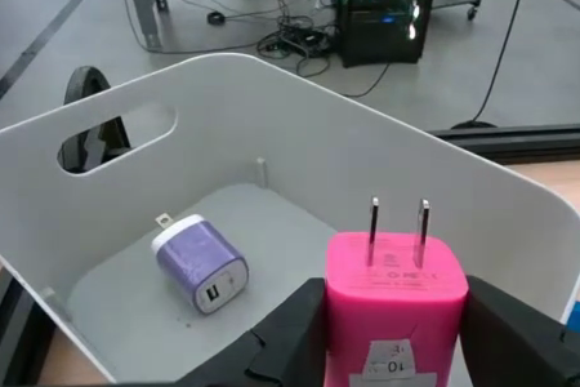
* **Distance (the pink plug-in charger located at (395, 276), the plug located at (200, 259)):** 5 in
* **estimated width of the plug located at (200, 259):** 1 in
* **closer to camera (the plug located at (200, 259) vs the pink plug-in charger located at (395, 276)):** The pink plug-in charger
